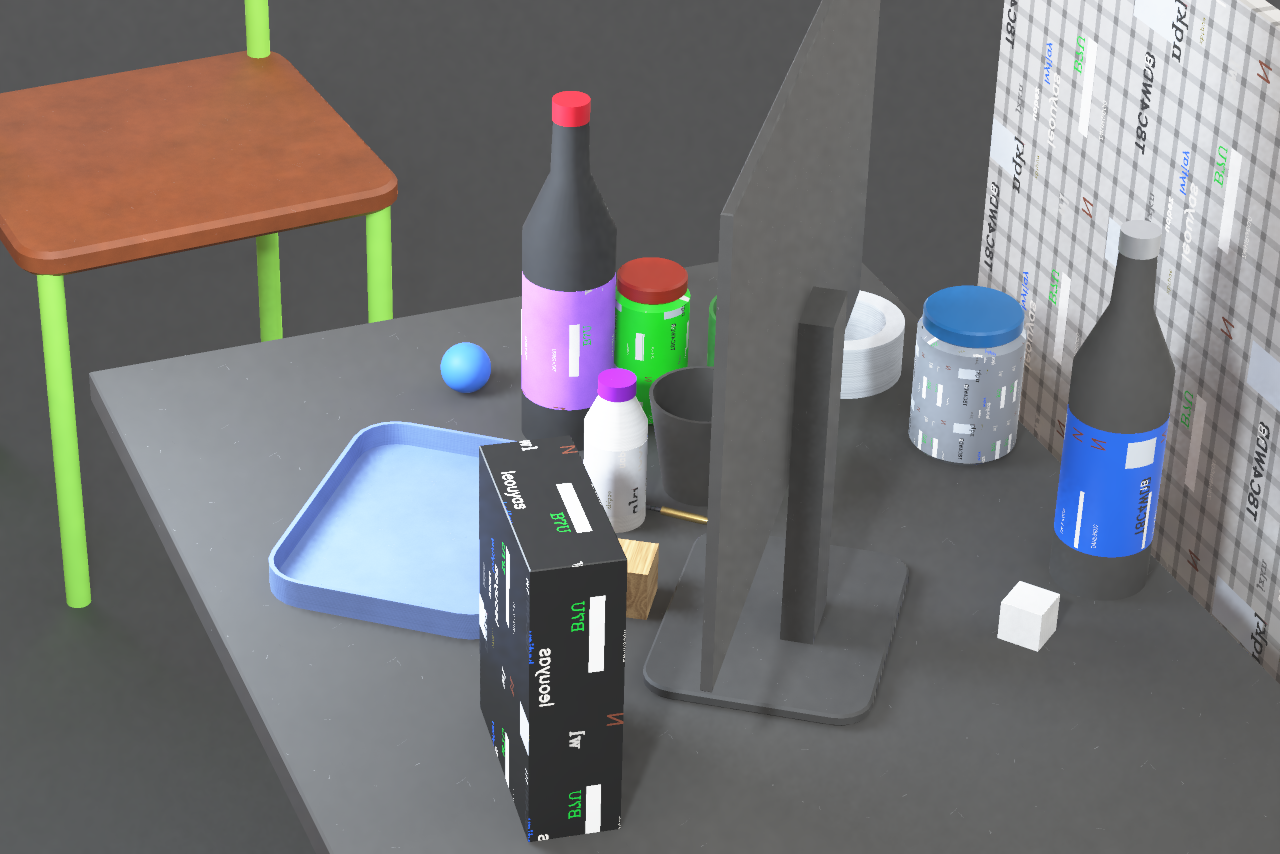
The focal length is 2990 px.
estimated depth of the block @ (1028, 616)	2.23 m.
dist the block @ (1028, 616) to the surface at (311, 353)	0.71 m.
straight-line distance the tray @ (391, 533) to the monitor @ (787, 415)	0.39 m.
the ball @ (465, 367) camera distance	2.51 m.
